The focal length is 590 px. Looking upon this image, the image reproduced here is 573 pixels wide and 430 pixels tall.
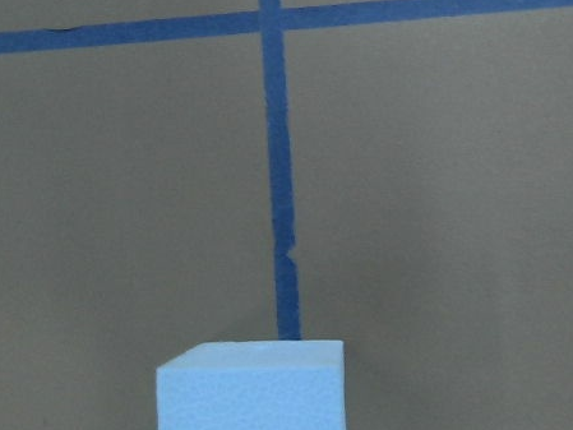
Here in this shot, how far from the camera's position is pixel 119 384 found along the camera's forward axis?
25.2 cm

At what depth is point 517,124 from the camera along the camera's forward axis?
243 millimetres

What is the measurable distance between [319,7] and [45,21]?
0.126m

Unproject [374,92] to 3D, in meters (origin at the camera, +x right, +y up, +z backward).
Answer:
(0.038, 0.052, -0.250)

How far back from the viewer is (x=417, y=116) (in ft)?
0.812

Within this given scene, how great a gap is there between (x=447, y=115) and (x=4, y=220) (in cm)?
19.9

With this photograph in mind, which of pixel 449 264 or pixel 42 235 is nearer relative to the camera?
pixel 449 264

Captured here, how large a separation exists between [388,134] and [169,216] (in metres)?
0.100

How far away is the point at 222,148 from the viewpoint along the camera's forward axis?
255 mm

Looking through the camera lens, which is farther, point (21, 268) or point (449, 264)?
point (21, 268)

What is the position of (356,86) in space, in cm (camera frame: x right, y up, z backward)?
(3.0, 5.5, -25.1)

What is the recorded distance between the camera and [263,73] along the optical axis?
0.841ft

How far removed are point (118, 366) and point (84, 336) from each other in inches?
0.78

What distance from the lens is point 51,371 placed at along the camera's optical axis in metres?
0.257

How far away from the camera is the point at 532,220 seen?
24.0 cm

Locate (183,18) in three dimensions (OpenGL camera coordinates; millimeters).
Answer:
(-46, 88, -263)

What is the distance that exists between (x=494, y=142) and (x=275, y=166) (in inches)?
3.65

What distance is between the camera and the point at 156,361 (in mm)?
251

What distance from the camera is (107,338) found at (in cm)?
25.4

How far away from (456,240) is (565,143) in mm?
61
